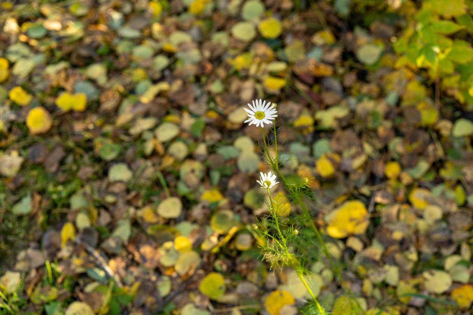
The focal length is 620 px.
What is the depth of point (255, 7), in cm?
98.5
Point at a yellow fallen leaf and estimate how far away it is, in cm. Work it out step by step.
Pixel: (349, 220)
Edge pixels: (329, 235), (366, 207)
Span in pixels = √((366 - 329)² + (235 - 207)²) = 46 px
True span ≈ 5.9 cm
Depth = focal length · true span / span in pixels = 620 · 5.9 / 46 = 79.5 cm
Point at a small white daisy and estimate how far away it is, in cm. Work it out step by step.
Pixel: (260, 112)
Edge pixels: (248, 115), (276, 110)
Span in pixels = √((276 - 248)² + (115 - 110)²) = 28 px
True span ≈ 3.0 cm
Depth = focal length · true span / span in pixels = 620 · 3.0 / 28 = 66.4 cm
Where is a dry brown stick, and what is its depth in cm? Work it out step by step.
Pixel: (100, 262)
Edge pixels: (76, 237), (122, 286)
Span in pixels = √((122 - 76)² + (286 - 237)²) = 67 px
True span ≈ 8.6 cm
Depth = focal length · true span / span in pixels = 620 · 8.6 / 67 = 79.6 cm
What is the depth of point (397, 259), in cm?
79.0
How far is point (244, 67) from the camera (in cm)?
93.4
